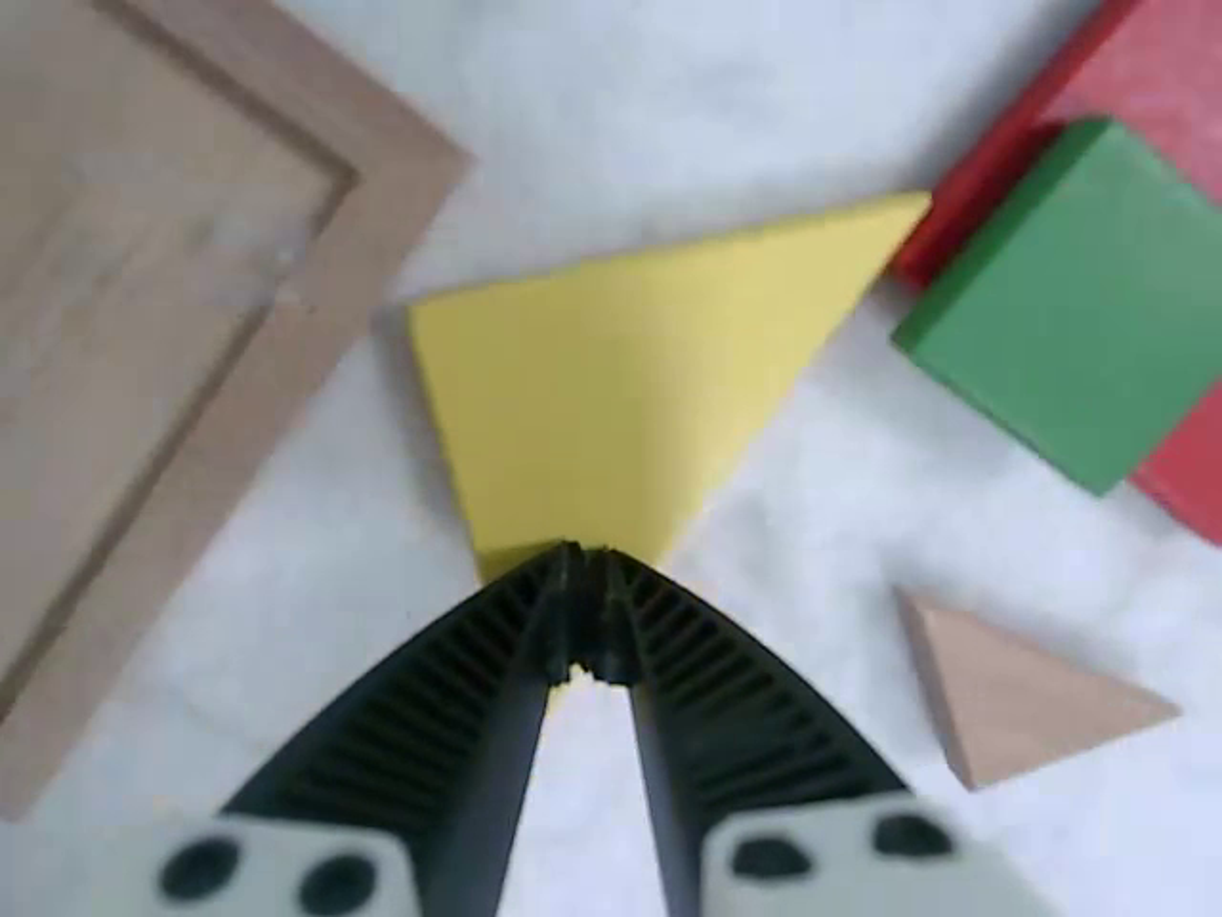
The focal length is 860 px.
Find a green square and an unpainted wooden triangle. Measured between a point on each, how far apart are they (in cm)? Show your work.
Green square: pixel (1079, 297), depth ~ 12.0 cm
Unpainted wooden triangle: pixel (1012, 698), depth ~ 14.6 cm
Offset across the image ~ 6.3 cm
Depth offset = 14.6 - 12.0 = 2.6 cm
Straight-line distance = sqrt(offset across the image**2 + depth offset**2) = sqrt(6.3**2 + 2.6**2) = 6.8 cm
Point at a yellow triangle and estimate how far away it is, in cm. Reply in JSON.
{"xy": [631, 392], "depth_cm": 12.7}
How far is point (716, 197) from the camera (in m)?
0.13
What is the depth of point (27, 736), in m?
0.14
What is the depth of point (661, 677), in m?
0.10
